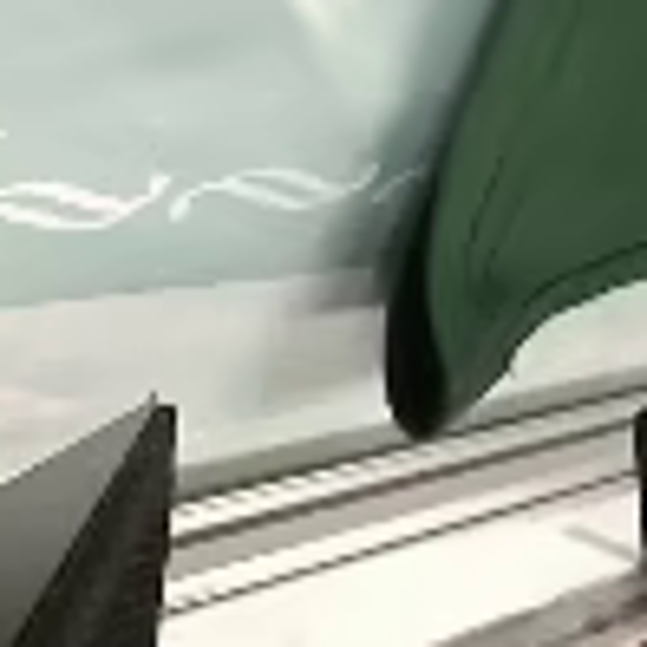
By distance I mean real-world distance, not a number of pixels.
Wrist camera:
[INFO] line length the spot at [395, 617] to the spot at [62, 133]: 229 mm
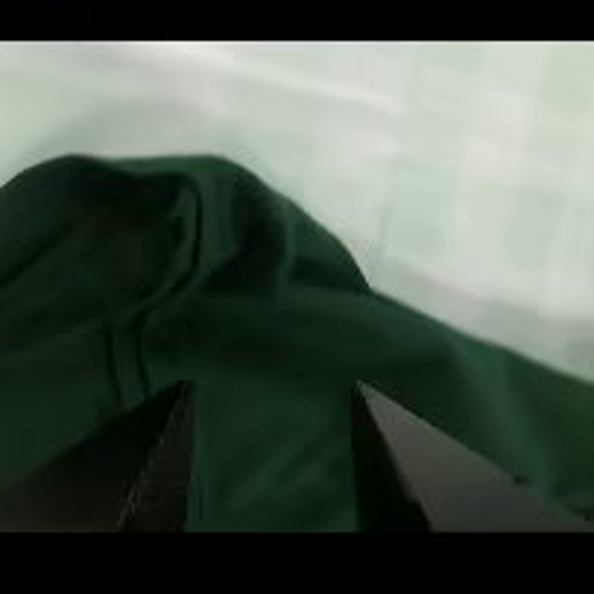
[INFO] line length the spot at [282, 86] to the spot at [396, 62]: 53 mm
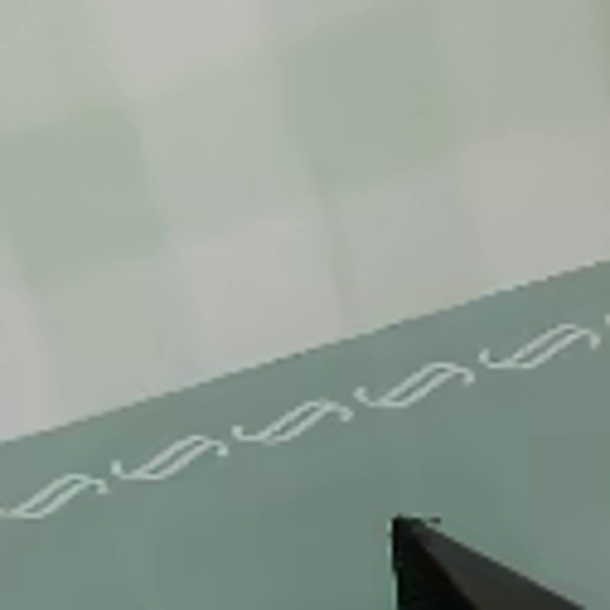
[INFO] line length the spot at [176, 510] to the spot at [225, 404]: 34 mm
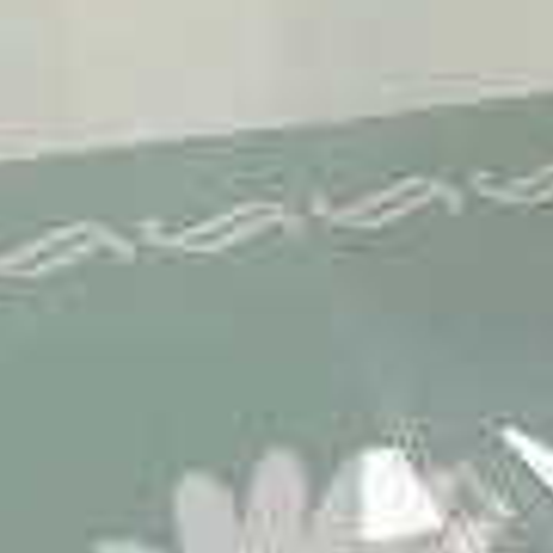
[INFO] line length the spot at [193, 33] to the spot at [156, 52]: 8 mm
